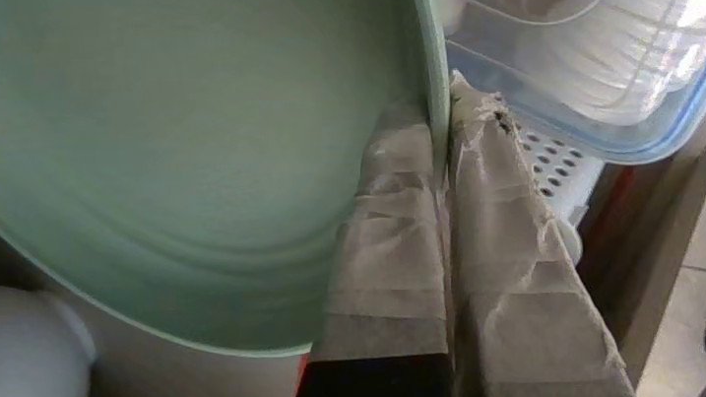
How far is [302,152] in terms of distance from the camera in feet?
0.584

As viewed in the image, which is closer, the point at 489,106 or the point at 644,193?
the point at 489,106

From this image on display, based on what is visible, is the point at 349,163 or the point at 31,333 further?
the point at 31,333

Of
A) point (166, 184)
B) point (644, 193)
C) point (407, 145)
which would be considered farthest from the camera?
point (644, 193)

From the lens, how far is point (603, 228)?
1.944 ft

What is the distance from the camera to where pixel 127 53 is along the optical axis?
0.632ft

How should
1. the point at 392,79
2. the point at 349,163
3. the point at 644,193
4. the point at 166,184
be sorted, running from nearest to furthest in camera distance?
the point at 392,79
the point at 349,163
the point at 166,184
the point at 644,193

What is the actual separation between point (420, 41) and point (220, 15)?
0.072m

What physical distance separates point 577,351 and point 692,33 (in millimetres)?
275

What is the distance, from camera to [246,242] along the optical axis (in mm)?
201

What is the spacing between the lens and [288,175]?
0.185 metres

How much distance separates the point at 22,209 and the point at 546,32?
0.271 meters

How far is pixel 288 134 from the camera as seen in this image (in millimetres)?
178

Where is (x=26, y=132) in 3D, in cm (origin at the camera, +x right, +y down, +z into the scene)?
(-10.7, -2.2, 21.2)

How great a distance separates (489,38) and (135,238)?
0.249 meters

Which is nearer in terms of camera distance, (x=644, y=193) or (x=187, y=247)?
(x=187, y=247)

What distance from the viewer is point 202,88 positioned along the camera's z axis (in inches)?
7.33

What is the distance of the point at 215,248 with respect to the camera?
0.679 ft

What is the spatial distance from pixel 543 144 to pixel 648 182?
5.59 inches

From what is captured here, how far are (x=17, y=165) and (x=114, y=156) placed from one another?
0.032 m

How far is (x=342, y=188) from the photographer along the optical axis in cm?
17.4

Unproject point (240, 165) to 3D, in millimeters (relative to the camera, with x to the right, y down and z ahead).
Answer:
(-33, -10, 194)

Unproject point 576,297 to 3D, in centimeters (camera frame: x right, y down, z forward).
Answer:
(2.9, 1.3, 8.1)
